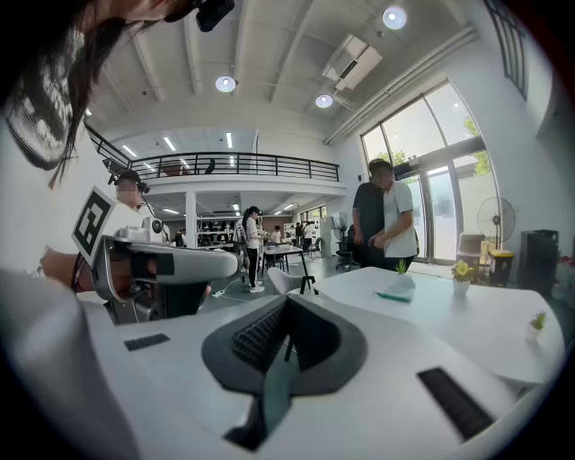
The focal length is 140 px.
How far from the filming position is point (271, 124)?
160.35 inches

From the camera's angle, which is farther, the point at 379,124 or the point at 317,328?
the point at 379,124

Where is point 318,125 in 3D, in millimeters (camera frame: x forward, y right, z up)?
(4580, 1222, 4043)

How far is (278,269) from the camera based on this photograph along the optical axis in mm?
1219

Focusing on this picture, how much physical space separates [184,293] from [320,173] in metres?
5.269

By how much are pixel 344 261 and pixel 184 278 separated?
155.19 inches

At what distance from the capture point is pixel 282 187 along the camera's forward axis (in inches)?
160.96

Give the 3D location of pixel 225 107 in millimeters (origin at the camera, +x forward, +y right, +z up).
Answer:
(3490, -2153, 4105)

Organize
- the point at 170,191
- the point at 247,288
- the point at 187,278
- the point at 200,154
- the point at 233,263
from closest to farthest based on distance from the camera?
1. the point at 187,278
2. the point at 233,263
3. the point at 247,288
4. the point at 170,191
5. the point at 200,154

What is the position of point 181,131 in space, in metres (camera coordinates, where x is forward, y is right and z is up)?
(3.366, -3.652, 3.287)

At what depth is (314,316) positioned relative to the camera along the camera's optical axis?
0.071 m

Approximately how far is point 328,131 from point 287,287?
594.1cm

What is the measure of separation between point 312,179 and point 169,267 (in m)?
4.668

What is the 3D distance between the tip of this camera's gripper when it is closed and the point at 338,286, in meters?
0.746

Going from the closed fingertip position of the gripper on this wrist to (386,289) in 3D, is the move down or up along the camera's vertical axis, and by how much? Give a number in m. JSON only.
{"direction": "down", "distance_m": 0.254}

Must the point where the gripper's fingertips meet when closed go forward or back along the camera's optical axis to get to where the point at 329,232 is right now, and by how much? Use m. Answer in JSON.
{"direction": "forward", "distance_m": 4.745}

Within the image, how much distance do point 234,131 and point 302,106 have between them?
8.571 feet

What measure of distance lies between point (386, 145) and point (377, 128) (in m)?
0.758

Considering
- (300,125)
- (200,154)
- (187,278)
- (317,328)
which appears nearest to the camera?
(317,328)

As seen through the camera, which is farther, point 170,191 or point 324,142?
point 324,142

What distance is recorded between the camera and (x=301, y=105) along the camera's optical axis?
12.925ft

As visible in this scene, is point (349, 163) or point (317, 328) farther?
point (349, 163)

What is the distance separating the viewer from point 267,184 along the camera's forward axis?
393.3 cm

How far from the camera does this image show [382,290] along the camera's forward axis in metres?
0.579

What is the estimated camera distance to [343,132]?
161.67 inches

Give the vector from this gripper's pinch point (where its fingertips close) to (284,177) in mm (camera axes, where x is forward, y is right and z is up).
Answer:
(3942, -100, 1584)

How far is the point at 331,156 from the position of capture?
16.184 feet
